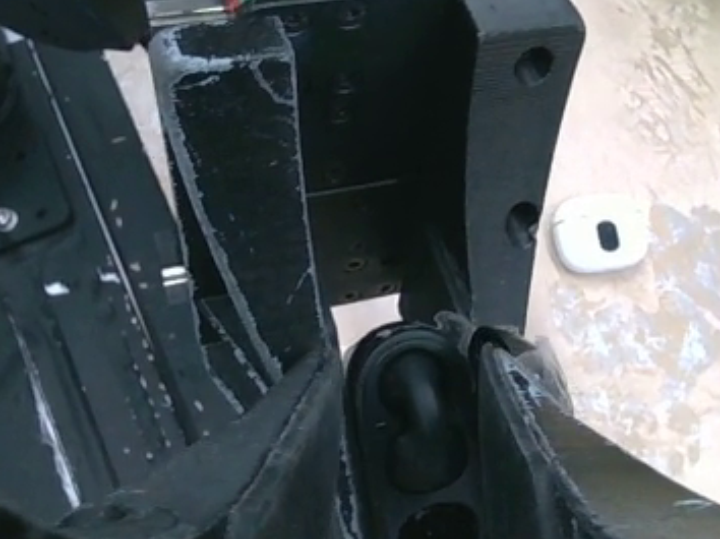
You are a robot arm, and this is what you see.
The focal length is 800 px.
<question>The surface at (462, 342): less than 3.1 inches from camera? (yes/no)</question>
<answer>no</answer>
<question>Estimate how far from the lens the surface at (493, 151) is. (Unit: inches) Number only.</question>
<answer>5.8</answer>
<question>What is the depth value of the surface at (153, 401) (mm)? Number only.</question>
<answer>438</answer>
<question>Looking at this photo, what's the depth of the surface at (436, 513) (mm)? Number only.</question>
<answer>154</answer>
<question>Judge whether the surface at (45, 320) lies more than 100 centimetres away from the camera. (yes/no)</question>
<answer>no</answer>
